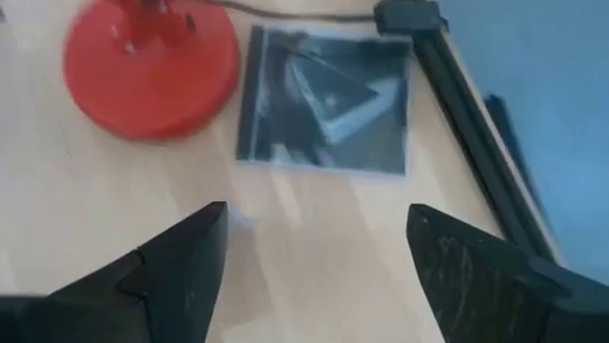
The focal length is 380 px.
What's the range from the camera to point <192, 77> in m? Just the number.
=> 0.304
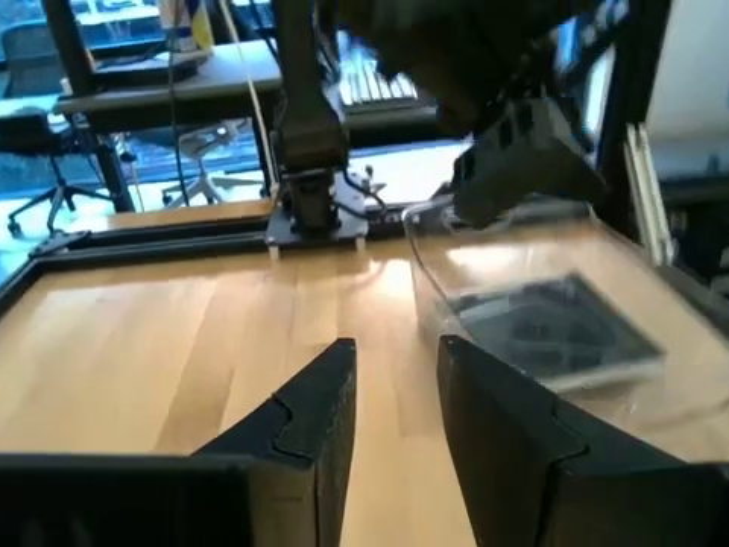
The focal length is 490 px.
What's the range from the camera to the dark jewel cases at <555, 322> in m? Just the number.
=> 0.465
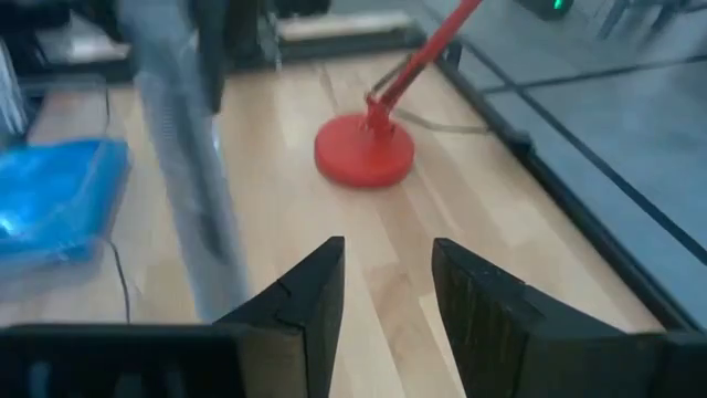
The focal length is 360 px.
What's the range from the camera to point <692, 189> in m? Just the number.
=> 2.004
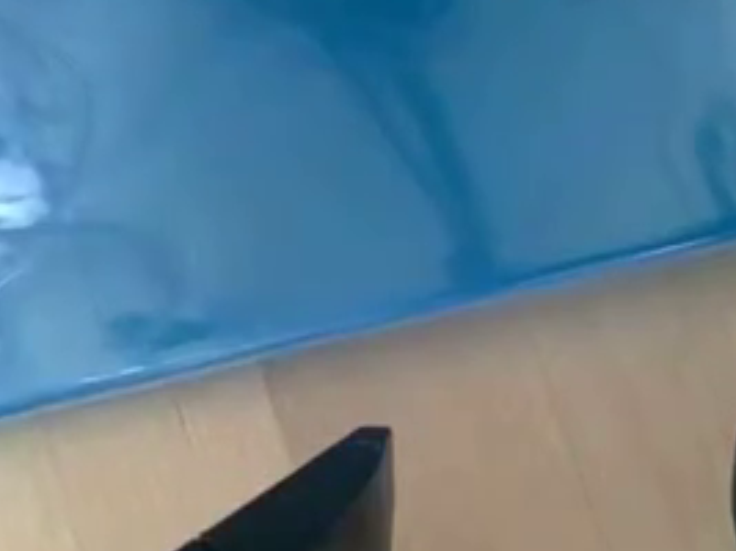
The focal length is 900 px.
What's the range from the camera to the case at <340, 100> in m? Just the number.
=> 0.151
